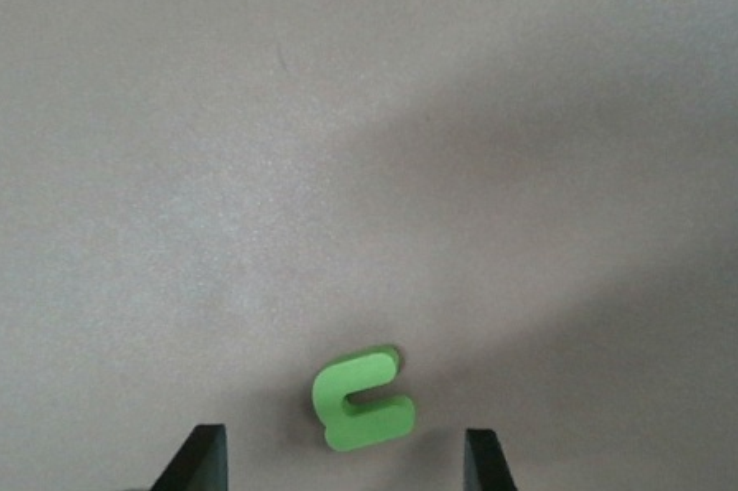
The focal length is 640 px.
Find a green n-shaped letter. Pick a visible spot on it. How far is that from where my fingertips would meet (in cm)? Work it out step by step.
Where the fingertips would meet: pixel (343, 476), depth ~ 16.4 cm
Green n-shaped letter: pixel (354, 425), depth ~ 16.7 cm
Forward = object depth - fingertip depth = 16.7 - 16.4 = 0.3 cm
Right of the fingertips ~ 0.3 cm
Down from the fingertips ~ -1.2 cm
Total distance = sqrt(forward**2 + right**2 + down**2) = sqrt(0.3**2 + 0.3**2 + (-1.2)**2) = 1.3 cm
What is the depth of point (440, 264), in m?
0.17
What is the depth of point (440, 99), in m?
0.16
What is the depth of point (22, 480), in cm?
18.7
